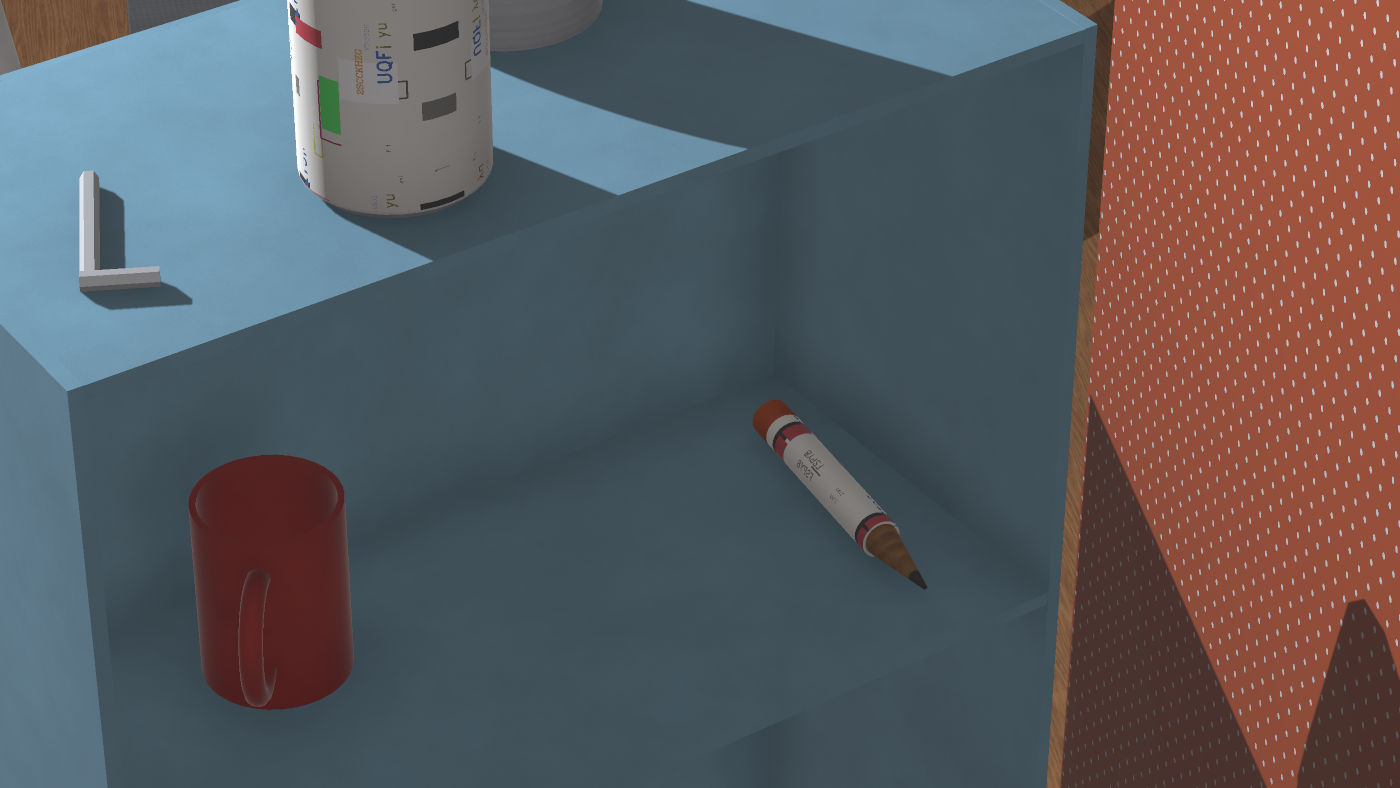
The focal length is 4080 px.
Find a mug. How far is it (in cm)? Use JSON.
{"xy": [272, 581], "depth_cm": 169.6}
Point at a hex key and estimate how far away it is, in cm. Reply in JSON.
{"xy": [92, 247], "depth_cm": 149.4}
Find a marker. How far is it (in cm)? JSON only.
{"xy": [834, 487], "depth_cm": 184.0}
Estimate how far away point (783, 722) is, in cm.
205.2
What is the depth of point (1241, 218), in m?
2.467
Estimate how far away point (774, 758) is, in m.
2.073
